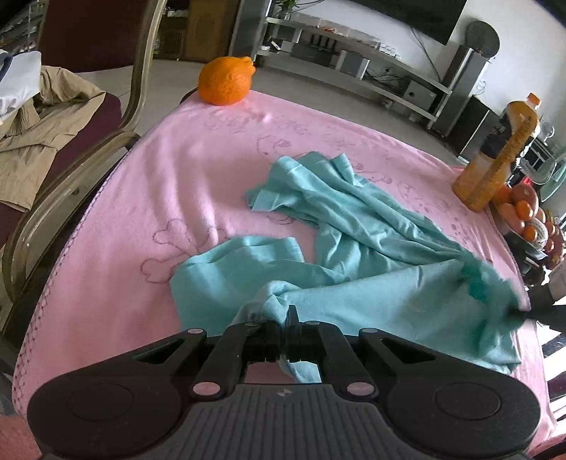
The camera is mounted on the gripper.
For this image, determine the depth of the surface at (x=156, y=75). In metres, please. Estimated at 1.432 m.
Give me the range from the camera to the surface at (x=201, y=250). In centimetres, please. Maybe 22.9 cm.
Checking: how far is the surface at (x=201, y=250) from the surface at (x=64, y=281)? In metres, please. I get 0.136 m.
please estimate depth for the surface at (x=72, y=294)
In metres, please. Somewhere near 0.166 m.
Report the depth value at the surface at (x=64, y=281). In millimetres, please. About 169 mm.
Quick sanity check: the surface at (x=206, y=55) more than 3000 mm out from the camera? Nope.
